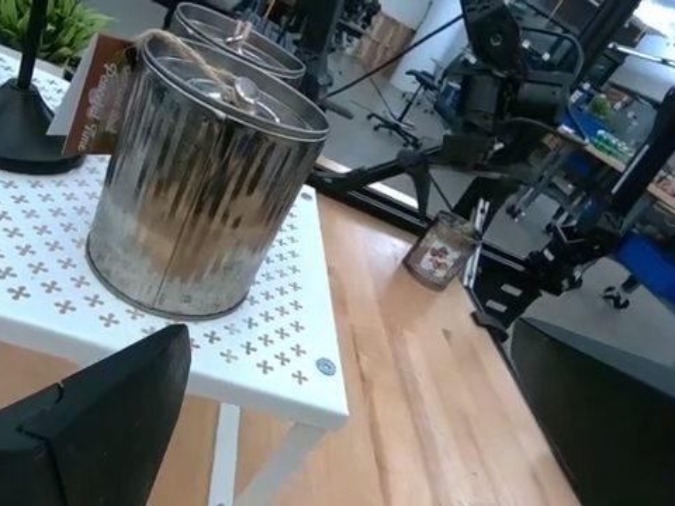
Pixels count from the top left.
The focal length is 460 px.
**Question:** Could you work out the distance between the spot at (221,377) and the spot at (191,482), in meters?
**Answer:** 0.144

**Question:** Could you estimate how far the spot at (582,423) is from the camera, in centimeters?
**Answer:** 8.6

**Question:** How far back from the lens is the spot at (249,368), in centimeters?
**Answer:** 18.4

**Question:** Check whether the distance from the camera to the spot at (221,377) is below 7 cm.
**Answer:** no

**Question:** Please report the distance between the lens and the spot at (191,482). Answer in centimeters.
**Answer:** 27.3

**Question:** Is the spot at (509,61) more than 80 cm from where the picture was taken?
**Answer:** no

